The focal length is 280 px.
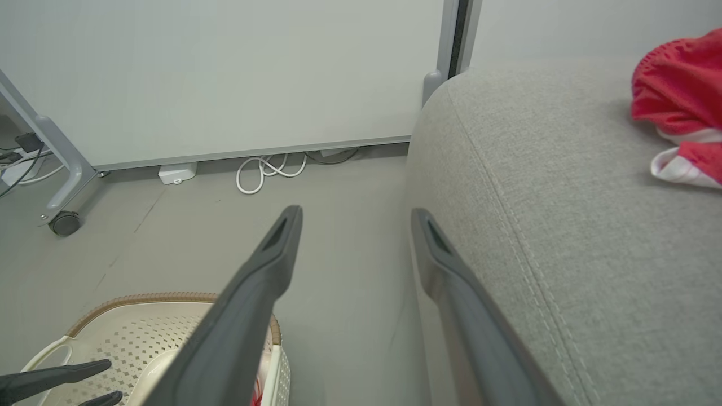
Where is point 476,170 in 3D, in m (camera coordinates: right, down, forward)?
(0.099, -0.027, 0.229)

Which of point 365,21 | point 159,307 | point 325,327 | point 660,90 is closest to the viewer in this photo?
point 660,90

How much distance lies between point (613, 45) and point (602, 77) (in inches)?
18.61

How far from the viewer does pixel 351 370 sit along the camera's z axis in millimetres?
418

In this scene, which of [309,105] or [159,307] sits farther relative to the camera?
[309,105]

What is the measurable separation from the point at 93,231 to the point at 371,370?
2.455 feet

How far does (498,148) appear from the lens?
22.8 cm

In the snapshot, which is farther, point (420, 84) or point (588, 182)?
point (420, 84)

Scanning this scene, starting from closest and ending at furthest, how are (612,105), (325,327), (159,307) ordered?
(612,105), (159,307), (325,327)

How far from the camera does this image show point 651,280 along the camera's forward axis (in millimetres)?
127

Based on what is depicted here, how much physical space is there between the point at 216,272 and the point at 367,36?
566 millimetres

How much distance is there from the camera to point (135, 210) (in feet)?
2.319

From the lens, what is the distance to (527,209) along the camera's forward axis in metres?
0.180

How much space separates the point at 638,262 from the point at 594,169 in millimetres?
71

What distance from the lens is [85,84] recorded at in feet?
1.890

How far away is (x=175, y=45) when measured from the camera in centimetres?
53.4

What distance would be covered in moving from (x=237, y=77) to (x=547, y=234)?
0.634 metres

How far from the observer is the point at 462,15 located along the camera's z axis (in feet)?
1.733

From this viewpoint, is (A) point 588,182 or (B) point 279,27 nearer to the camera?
(A) point 588,182

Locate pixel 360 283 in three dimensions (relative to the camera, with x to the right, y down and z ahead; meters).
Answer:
(0.005, 0.153, 0.518)

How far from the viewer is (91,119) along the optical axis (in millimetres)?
635

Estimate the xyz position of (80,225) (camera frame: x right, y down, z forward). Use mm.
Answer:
(-715, 60, 679)

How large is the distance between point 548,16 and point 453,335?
70.0 cm
